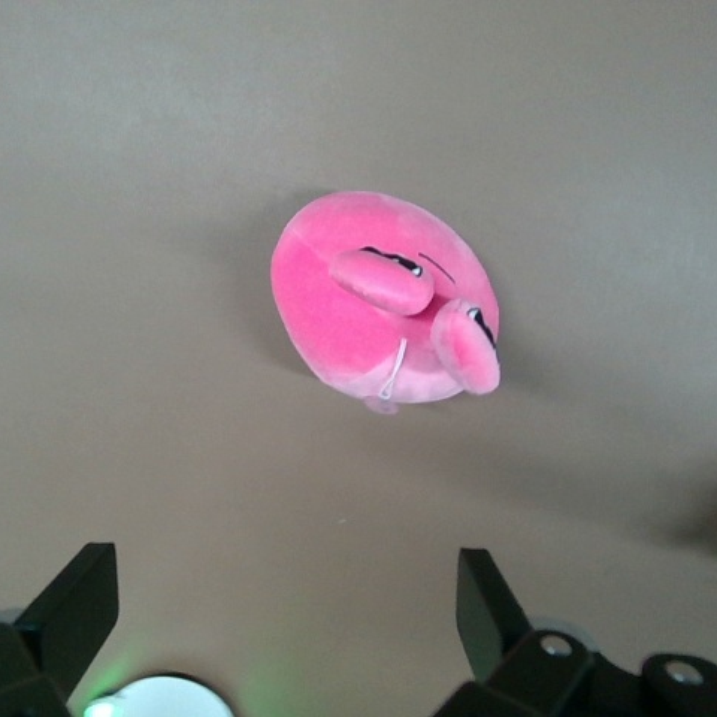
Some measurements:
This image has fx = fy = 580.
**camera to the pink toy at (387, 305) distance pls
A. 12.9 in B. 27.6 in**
A

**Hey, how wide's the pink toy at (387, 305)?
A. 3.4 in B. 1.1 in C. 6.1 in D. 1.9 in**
C

